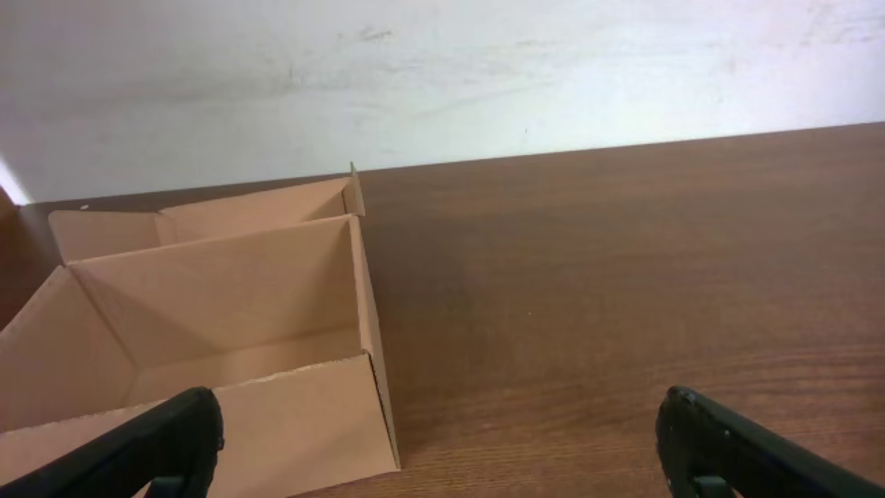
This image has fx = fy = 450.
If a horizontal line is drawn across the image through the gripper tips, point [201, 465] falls below it.
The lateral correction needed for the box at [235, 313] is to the left.
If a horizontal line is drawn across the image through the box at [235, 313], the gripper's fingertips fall below it.
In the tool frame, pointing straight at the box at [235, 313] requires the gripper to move down.
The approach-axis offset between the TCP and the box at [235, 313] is 0.210 meters.
